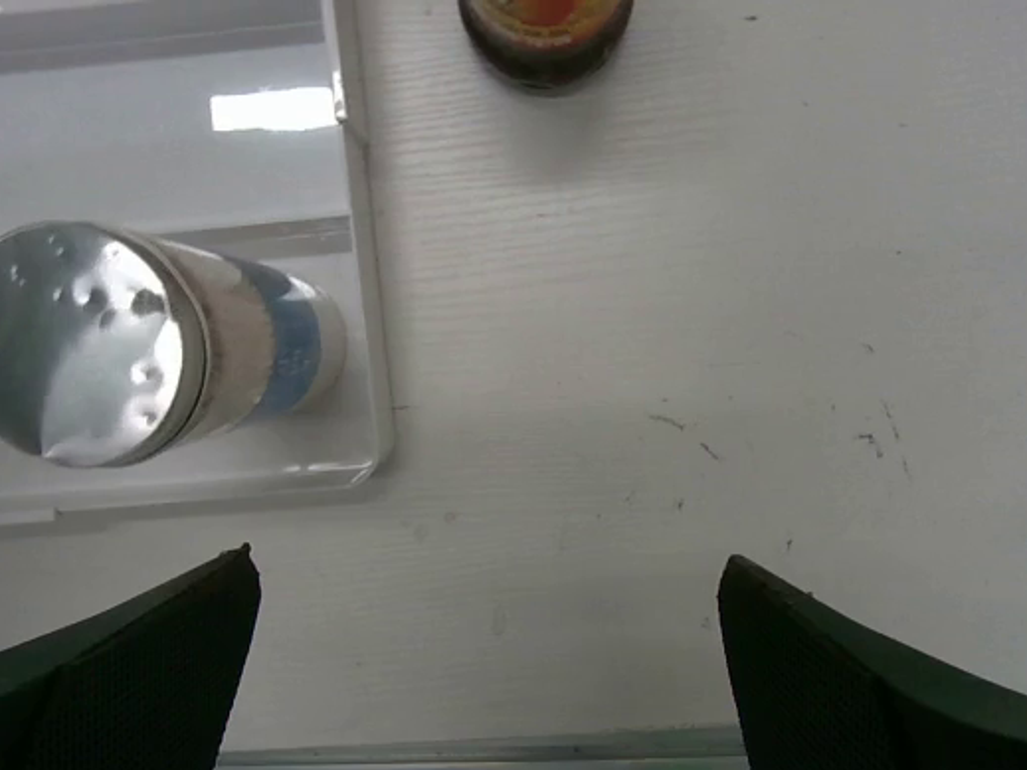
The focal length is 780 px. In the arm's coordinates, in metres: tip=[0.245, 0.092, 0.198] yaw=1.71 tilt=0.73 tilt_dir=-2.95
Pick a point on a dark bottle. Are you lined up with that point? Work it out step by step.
Dark bottle: pixel (543, 44)
Spot straight below the gripper: (526, 456)
Gap right in the image ≈ 0.006 m
Gap up in the image ≈ 0.149 m
Image right, in the arm's axes = (cos(yaw), sin(yaw)) = (cos(1.71), sin(1.71)) = (-0.139, 0.990)
Image up, in the arm's axes = (-sin(yaw), cos(yaw)) = (-0.990, -0.139)
Move = gap right × image right + gap up × image up = 0.006 × (-0.139, 0.990) + 0.149 × (-0.990, -0.139) = (-0.148, -0.015) m
Target = tip + move = (0.245, 0.092) + (-0.148, -0.015) = (0.097, 0.077) m
Length of the move = √((-0.148)² + (-0.015)²) = 0.149 m
Lined up (within 0.02 m)? 0.149 ≥ 0.02, so no
